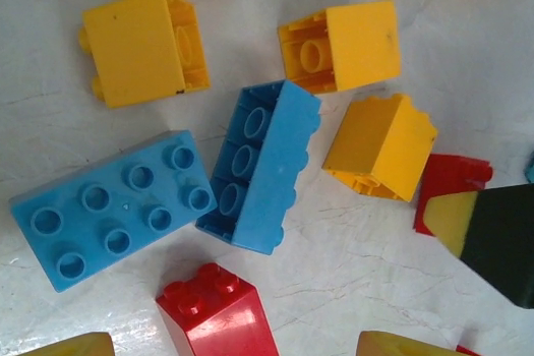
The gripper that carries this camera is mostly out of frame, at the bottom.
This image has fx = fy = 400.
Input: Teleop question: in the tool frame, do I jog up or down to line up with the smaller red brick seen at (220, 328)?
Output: It's down in the gripper's frame.
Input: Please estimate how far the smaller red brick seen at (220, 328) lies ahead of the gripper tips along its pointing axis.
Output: 4.3 cm or so.
